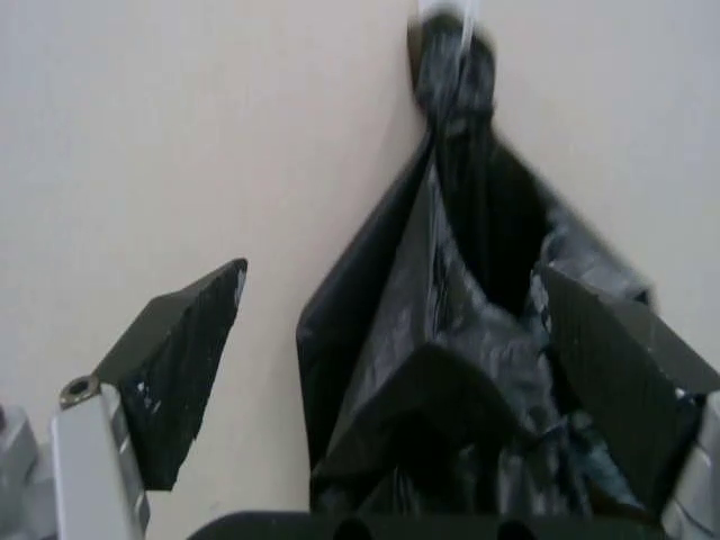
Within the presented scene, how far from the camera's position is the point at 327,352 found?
0.992 feet

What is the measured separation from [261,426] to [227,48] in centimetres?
25.7

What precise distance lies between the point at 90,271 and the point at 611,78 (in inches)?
18.73

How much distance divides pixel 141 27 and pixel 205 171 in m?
0.085

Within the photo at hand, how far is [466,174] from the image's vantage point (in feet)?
0.984

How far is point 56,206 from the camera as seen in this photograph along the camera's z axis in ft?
0.912

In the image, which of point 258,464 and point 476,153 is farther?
point 258,464

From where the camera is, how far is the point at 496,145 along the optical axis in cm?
30.6

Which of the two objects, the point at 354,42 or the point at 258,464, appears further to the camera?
the point at 258,464

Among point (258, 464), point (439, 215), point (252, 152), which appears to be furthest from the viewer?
point (258, 464)

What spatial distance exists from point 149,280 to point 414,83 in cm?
25.3

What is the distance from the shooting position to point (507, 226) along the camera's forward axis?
314 mm

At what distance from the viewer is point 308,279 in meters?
0.330

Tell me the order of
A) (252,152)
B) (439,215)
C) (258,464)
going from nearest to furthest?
(439,215) → (252,152) → (258,464)

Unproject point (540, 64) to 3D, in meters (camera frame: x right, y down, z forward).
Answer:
(0.162, -0.138, 0.321)

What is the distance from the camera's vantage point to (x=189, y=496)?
1.202 ft

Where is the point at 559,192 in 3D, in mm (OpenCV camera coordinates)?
(199, -59, 358)

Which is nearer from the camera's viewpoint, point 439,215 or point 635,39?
point 439,215

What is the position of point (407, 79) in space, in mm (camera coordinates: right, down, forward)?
(41, -120, 301)

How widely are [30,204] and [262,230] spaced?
172 mm

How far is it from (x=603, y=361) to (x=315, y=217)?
251 millimetres

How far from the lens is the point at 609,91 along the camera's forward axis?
34.0 centimetres

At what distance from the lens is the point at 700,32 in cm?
34.0
